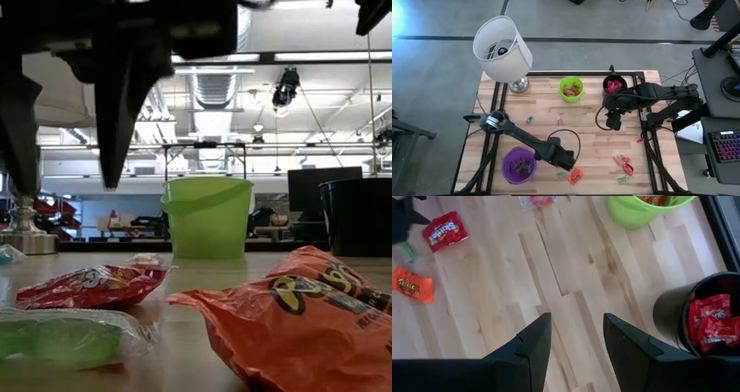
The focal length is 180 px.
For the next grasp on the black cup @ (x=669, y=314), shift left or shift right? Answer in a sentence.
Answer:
To grasp the black cup @ (x=669, y=314), the jaws have to slide right.
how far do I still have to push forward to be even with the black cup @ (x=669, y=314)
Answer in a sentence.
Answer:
Counting only the direction the gripper points, the black cup @ (x=669, y=314) is ahead of the jaw tips by 6.8 inches.
